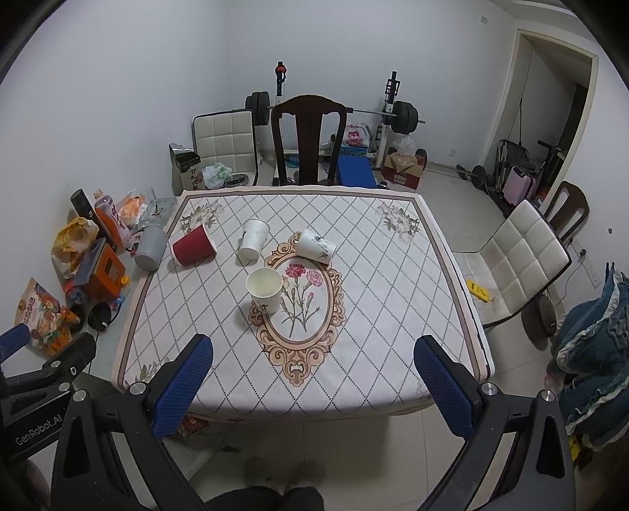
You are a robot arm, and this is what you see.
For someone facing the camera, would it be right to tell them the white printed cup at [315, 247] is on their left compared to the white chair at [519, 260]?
no
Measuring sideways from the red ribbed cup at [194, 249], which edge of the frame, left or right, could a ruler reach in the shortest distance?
left
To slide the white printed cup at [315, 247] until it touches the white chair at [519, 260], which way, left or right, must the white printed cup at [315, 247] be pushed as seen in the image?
right
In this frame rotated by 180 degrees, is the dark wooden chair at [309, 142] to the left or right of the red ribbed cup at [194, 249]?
left
